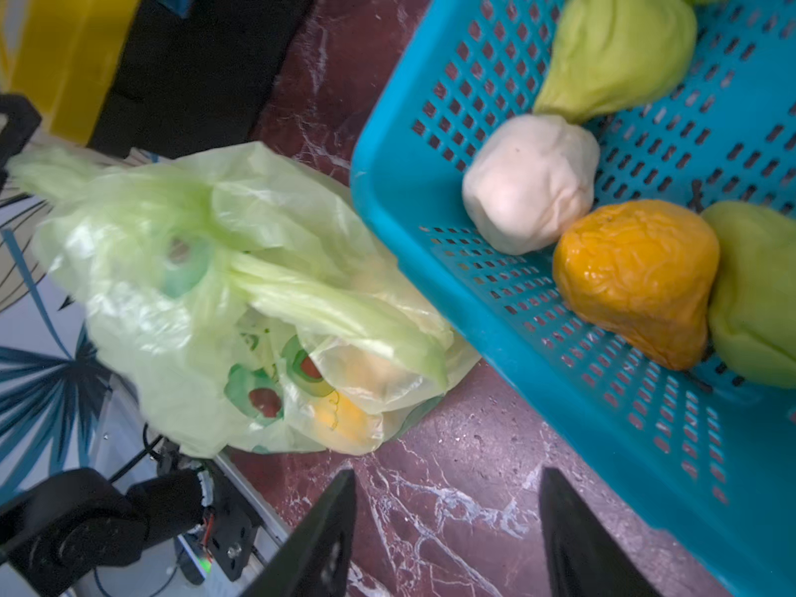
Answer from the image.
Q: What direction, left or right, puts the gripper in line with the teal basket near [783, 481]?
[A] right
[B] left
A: A
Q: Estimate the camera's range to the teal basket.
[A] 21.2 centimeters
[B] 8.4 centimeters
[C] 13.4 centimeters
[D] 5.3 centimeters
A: C
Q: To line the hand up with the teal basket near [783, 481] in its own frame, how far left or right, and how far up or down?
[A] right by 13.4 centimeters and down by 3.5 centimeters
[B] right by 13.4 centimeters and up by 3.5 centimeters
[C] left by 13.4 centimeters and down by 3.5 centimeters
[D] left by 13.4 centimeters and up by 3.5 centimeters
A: A
